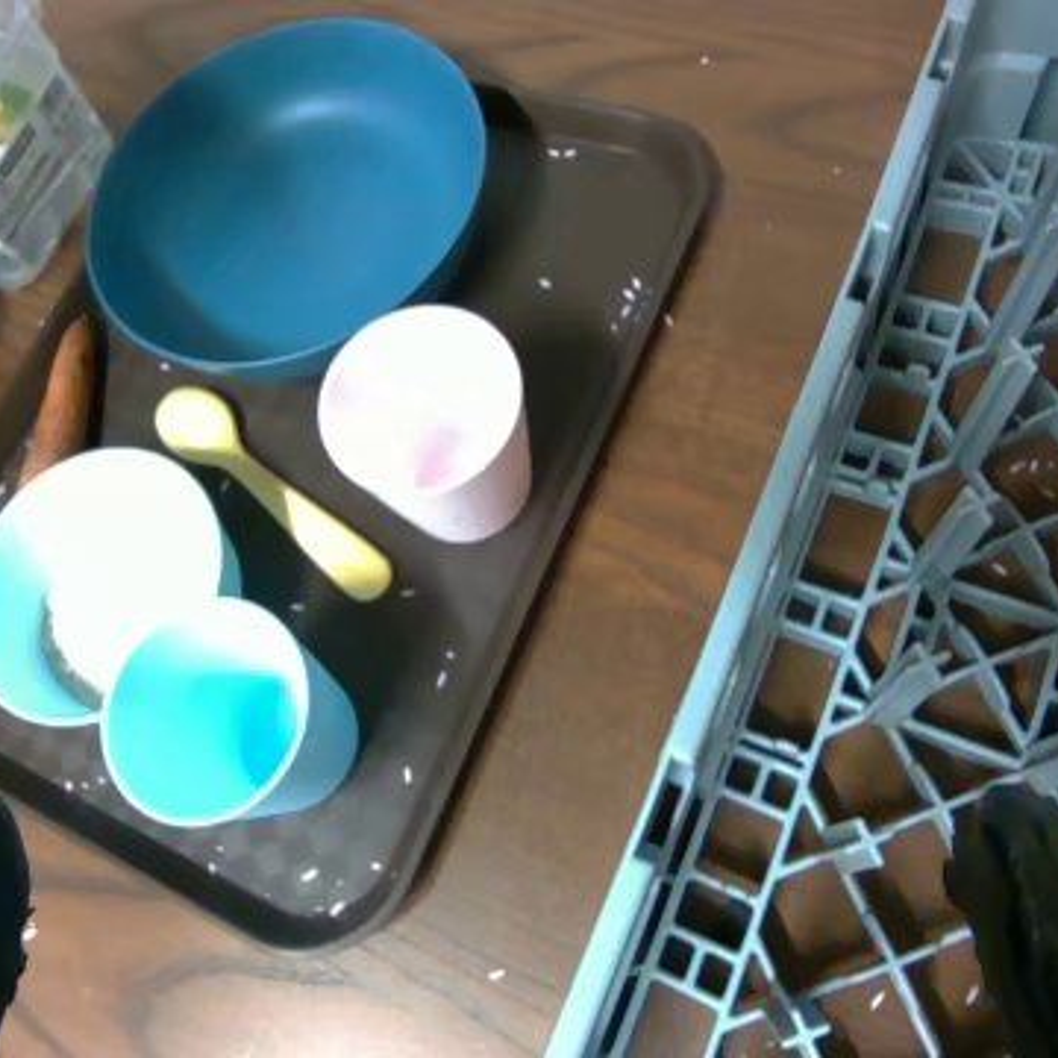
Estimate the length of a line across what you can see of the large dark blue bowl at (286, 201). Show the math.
Actual size ~ 20.2 cm
Opposite edges: (110, 318), (467, 80)
Apparent size = sqrt((467 - 110)**2 + (318 - 80)**2) = 429 px
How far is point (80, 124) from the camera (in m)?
0.518
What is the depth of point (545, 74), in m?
0.503
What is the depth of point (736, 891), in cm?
33.3
